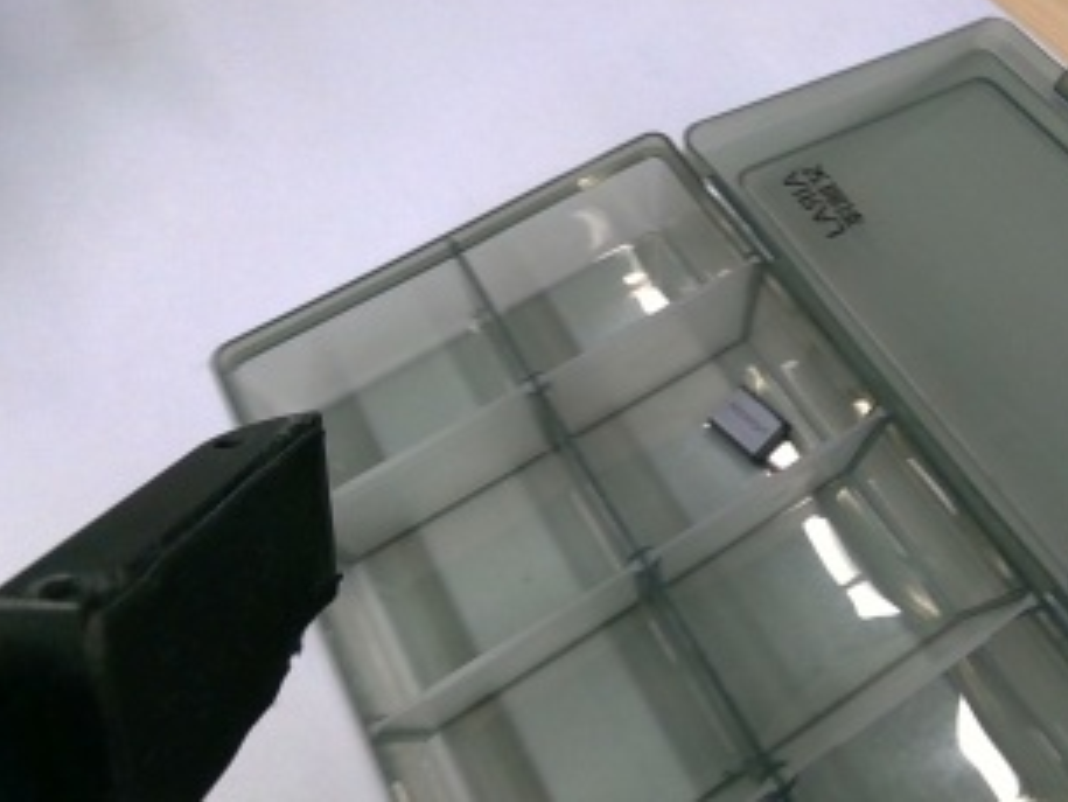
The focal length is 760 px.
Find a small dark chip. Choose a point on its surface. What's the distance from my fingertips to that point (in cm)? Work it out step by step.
Where the fingertips would meet: pixel (685, 440), depth ≈ 11.2 cm
Small dark chip: pixel (747, 425), depth ≈ 20.5 cm
Forward = object depth - fingertip depth = 20.5 - 11.2 = 9.3 cm
Right of the fingertips ≈ 2.4 cm
Down from the fingertips ≈ 0.3 cm
Distance = sqrt(forward^2 + right^2 + down^2) = sqrt(9.3^2 + 2.4^2 + 0.3^2) = 9.6 cm
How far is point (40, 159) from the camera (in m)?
0.268
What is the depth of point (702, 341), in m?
0.208
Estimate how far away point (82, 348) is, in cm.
23.5
